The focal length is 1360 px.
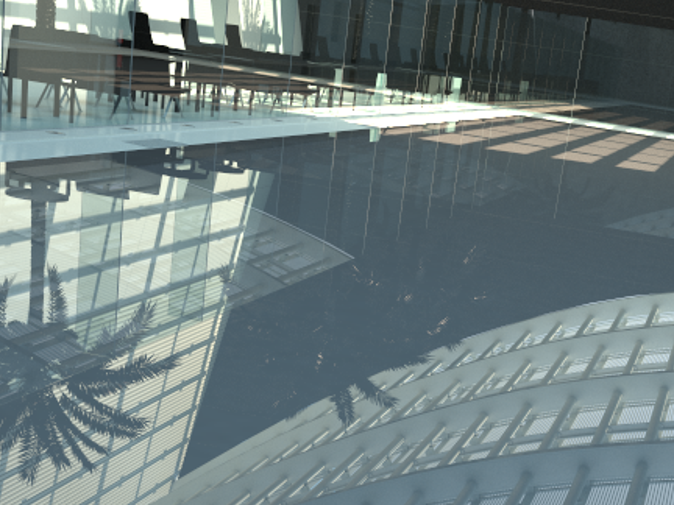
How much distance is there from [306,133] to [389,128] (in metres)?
3.99

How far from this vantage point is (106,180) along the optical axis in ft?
38.0

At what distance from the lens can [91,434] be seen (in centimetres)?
466

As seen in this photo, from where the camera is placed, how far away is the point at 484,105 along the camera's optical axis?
124ft

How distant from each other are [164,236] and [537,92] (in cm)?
3081

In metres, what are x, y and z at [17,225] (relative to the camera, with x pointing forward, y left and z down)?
(8.76, 1.95, -0.14)

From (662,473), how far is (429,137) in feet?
58.5

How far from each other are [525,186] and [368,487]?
12.2m

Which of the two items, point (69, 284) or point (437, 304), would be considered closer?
point (69, 284)

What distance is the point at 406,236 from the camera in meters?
10.6

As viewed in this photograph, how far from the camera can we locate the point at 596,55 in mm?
38303

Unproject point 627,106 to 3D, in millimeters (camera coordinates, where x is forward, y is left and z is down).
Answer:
(38195, -7978, -3948)

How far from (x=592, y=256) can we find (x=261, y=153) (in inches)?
227

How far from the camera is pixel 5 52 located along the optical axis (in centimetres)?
1368

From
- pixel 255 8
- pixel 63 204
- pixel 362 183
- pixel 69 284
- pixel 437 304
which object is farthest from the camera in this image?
pixel 255 8

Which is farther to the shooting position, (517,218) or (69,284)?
(517,218)

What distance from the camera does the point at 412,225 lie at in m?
11.3

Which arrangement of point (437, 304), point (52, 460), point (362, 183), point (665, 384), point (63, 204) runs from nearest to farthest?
point (52, 460) < point (665, 384) < point (437, 304) < point (63, 204) < point (362, 183)

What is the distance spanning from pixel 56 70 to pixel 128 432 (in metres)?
10.4

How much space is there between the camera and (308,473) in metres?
4.50

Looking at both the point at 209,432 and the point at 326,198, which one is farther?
the point at 326,198

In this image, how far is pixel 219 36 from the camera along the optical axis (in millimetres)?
18792

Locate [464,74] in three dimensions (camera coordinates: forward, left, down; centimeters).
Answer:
(3447, -313, -426)
